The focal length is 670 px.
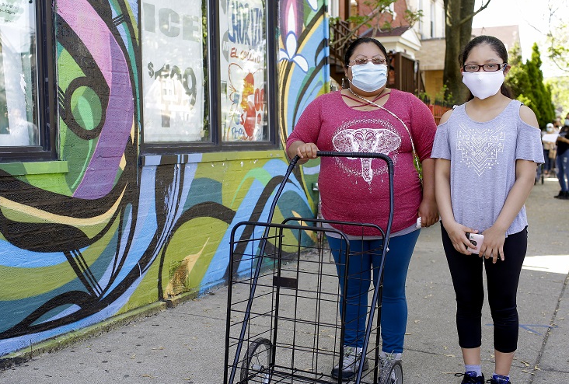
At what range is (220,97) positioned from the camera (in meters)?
6.52

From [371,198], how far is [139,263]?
2314mm

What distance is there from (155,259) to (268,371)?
2303 mm

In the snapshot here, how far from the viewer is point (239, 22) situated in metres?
6.91

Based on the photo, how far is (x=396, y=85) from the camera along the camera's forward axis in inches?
535

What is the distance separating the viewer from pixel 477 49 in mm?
3597

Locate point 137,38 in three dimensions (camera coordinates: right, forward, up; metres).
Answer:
(-1.15, 5.28, 1.20)

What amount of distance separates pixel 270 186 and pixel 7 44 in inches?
134

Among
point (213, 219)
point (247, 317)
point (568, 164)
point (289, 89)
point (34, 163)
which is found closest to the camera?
point (247, 317)

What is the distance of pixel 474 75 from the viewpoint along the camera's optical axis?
3.54 meters

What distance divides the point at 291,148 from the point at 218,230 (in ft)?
8.67

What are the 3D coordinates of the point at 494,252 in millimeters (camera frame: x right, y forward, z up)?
(1078, 3473, -309)

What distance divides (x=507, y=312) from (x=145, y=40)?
3.61 meters

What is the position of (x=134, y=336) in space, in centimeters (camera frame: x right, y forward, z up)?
(-109, 485, -105)

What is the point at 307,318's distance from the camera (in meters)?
5.55

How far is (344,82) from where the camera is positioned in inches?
163

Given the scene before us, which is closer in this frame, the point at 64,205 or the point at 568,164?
the point at 64,205

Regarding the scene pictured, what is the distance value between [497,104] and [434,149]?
0.40m

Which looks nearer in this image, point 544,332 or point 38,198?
point 38,198

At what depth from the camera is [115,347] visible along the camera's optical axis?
15.1ft

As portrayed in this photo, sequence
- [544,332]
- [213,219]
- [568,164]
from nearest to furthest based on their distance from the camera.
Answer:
1. [544,332]
2. [213,219]
3. [568,164]

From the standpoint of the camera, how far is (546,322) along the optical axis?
5.43m
